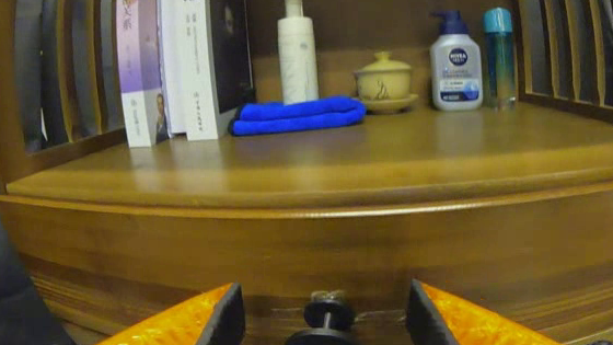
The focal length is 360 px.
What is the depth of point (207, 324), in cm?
10.6
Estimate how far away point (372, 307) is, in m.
0.16
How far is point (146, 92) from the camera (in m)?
0.32
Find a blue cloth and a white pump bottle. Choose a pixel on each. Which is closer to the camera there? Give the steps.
Blue cloth: at (330, 113), depth ≈ 34.9 cm
White pump bottle: at (296, 25), depth ≈ 38.6 cm
Comparison: 34.9 < 38.6
Answer: blue cloth
